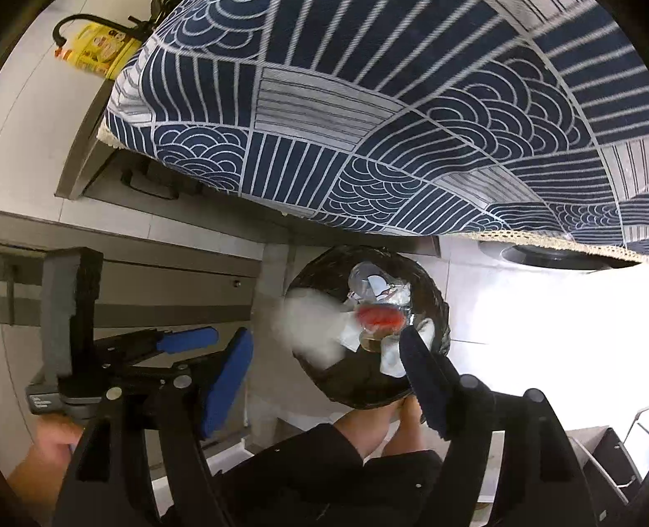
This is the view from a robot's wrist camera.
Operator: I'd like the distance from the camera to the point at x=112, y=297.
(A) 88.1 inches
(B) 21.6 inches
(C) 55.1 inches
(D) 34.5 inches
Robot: (B) 21.6 inches
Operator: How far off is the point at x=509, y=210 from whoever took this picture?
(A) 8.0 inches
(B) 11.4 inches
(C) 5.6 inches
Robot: (A) 8.0 inches
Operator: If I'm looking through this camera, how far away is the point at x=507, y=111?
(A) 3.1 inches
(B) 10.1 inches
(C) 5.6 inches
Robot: (A) 3.1 inches
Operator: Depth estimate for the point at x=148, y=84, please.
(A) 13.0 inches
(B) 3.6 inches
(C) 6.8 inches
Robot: (B) 3.6 inches
